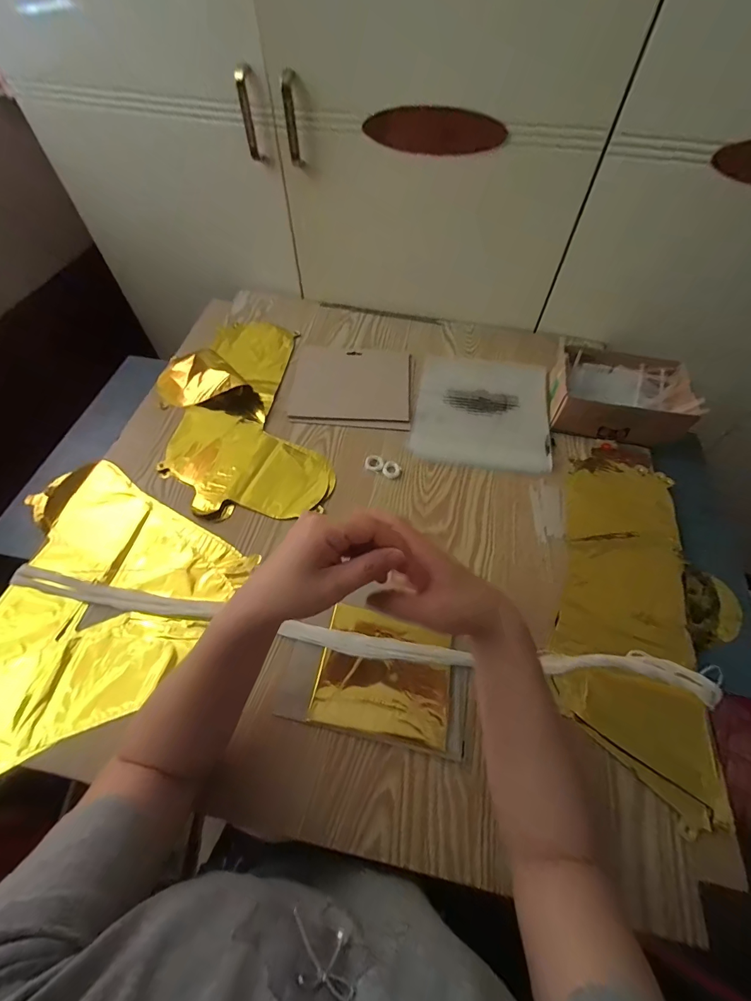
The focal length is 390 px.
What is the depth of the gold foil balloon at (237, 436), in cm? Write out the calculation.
Endpoints: (253, 321), (253, 512)
Physical span ≈ 29.7 cm
Span in the image = 512 - 321 = 191 px
Distance = focal length * physical span / span in the image = 390 * 29.7 / 191 = 60.6 cm
